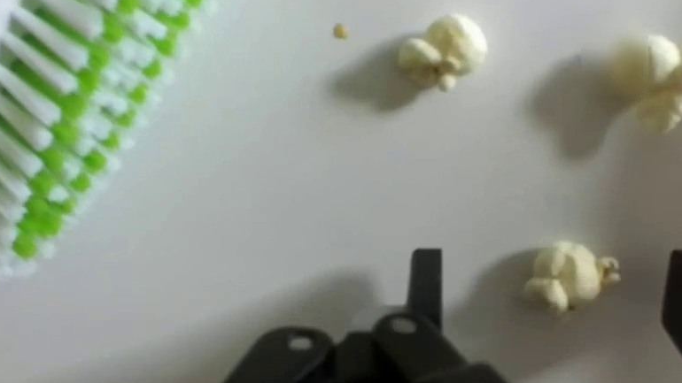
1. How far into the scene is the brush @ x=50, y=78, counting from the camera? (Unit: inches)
5.1
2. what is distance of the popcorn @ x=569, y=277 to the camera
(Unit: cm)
16.9
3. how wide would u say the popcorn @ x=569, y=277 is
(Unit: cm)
1.9
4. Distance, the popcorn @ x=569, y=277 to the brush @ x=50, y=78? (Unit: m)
0.126
